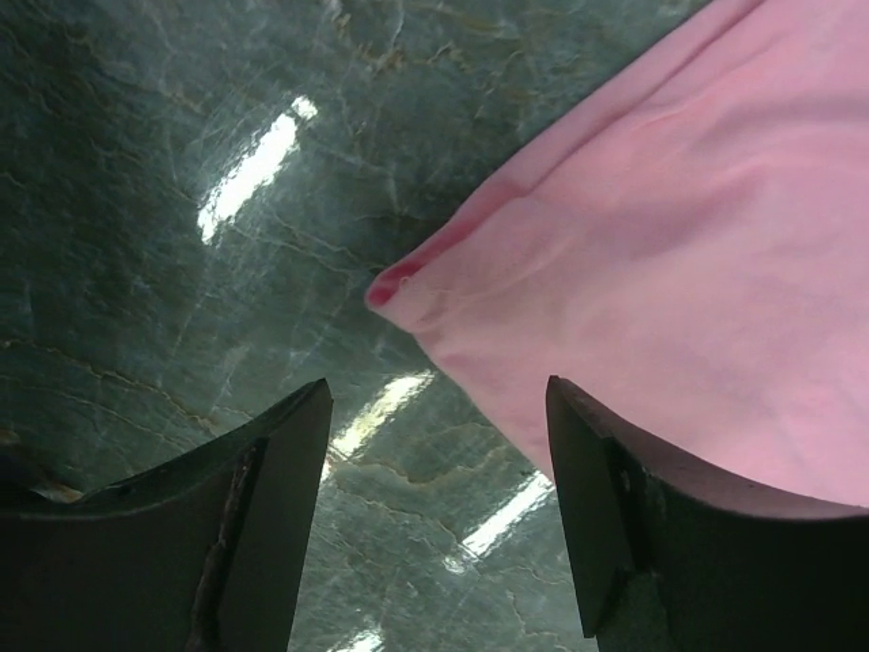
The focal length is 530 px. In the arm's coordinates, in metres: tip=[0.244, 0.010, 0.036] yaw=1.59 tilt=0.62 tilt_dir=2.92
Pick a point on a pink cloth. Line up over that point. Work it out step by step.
Pink cloth: at (666, 257)
Where the gripper would land: (422, 360)
Error right in the picture ≈ 0.083 m
Error up in the picture ≈ 0.032 m
Picture right, in the arm's axes = (cos(yaw), sin(yaw)) = (cos(1.59), sin(1.59)) = (-0.019, 1.000)
Picture up, in the arm's axes = (-sin(yaw), cos(yaw)) = (-1.000, -0.019)
Move = error right × picture right + error up × picture up = 0.083 × (-0.019, 1.000) + 0.032 × (-1.000, -0.019) = (-0.034, 0.082) m
Goal = tip + move = (0.244, 0.010) + (-0.034, 0.082) = (0.210, 0.092) m
Distance to move = √((-0.034)² + 0.082²) = 0.089 m
Lined up before the move (within 0.02 m)? 0.089 ≥ 0.02, so no
